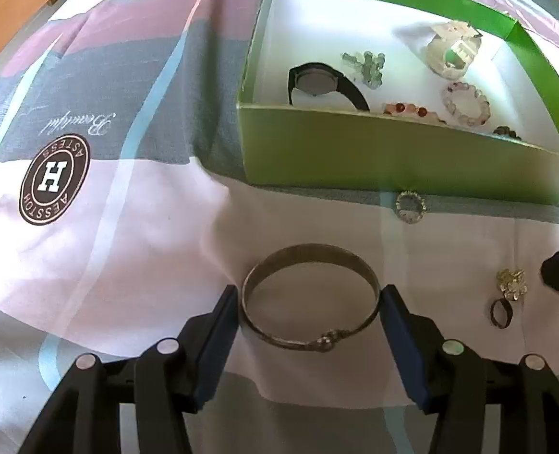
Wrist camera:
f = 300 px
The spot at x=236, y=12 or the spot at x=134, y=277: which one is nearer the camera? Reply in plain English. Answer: The spot at x=134, y=277 is closer.
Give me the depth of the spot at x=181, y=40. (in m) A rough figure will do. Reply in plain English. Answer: Estimated at 0.24 metres.
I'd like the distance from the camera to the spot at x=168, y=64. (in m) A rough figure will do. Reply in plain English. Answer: 0.23 metres, roughly.
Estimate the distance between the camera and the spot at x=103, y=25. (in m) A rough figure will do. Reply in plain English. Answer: Close to 0.26 metres.
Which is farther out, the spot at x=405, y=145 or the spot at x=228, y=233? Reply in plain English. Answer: The more distant is the spot at x=228, y=233.
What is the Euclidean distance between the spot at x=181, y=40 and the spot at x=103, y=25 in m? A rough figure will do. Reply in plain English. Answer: I get 0.14 metres.
